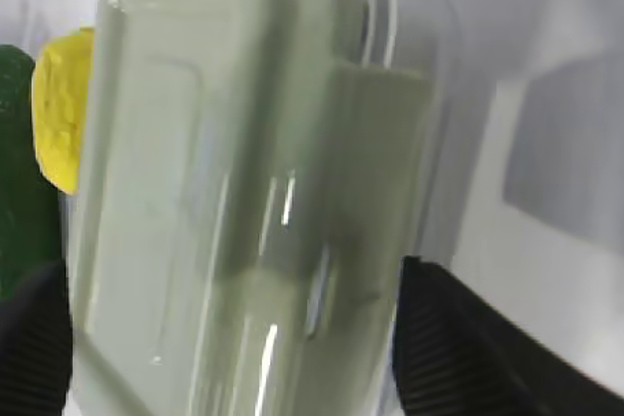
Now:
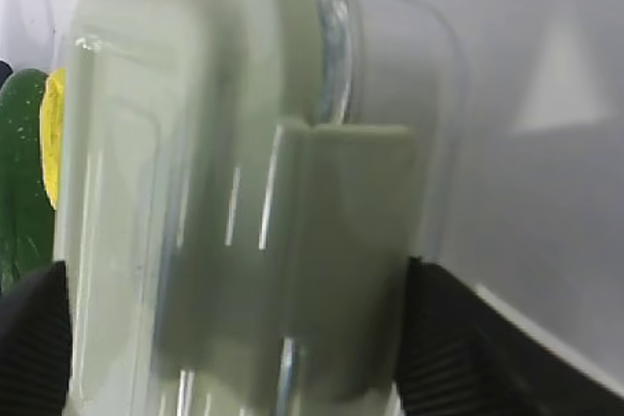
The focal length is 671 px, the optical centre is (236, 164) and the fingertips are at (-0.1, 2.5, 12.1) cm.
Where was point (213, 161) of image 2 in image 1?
[262, 100]
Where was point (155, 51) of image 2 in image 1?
[205, 7]
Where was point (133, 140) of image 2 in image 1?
[170, 90]
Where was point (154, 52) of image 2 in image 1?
[203, 9]
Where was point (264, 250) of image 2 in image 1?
[309, 170]
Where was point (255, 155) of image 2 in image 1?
[304, 92]
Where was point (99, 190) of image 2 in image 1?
[131, 137]
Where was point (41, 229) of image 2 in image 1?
[19, 200]
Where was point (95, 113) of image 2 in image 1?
[128, 68]
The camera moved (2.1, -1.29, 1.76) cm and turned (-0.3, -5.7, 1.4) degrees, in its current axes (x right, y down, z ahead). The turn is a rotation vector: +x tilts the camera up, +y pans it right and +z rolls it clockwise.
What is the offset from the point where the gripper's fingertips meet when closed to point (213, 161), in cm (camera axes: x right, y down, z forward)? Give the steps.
Same point in image 1: (262, 100)
Lens distortion: small
Without the rotation = (262, 100) rotated by (0.3, 5.7, -1.4) degrees = (328, 94)
Parallax in x = 328 - 213 = 115 px
Pixels from centre = 328 - 236 = 92 px
Depth = (focal length * move right - pixels from centre * move ahead) / parallax = (671 * 2.1 - 92 * 1.76) / 115 = (1409.1 - 161.92) / 115 = 1247.18 / 115 = 10.8 cm
Right of the camera = (x - centre x) * depth / focal length = (213 - 236) * 10.8 / 671 = -0.4 cm
Down from the camera = (y - centre y) * depth / focal length = (161 - 164) * 10.8 / 671 = 0.0 cm
Offset = (right, down, depth) - fingertips = (-0.4, 0.0, 10.8) - (-0.1, 2.5, 12.1) = (-0.3, -2.5, -1.3) cm
Between the fingers? no
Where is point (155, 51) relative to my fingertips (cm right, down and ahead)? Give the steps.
Same point in image 1: (205, 7)
Lens distortion: small
Without the rotation = (205, 7) rotated by (0.3, 5.7, -1.4) degrees = (268, 3)
Parallax in x = 268 - 155 = 113 px
Pixels from centre = 268 - 236 = 32 px
Depth = (focal length * move right - pixels from centre * move ahead) / parallax = (671 * 2.1 - 32 * 1.76) / 113 = (1409.1 - 56.32) / 113 = 1352.78 / 113 = 12.0 cm
Right of the camera = (x - centre x) * depth / focal length = (155 - 236) * 12.0 / 671 = -1.4 cm
Down from the camera = (y - centre y) * depth / focal length = (51 - 164) * 12.0 / 671 = -2.0 cm
Offset = (right, down, depth) - fingertips = (-1.4, -2.0, 12.0) - (-0.1, 2.5, 12.1) = (-1.3, -4.5, -0.1) cm
Between the fingers? no
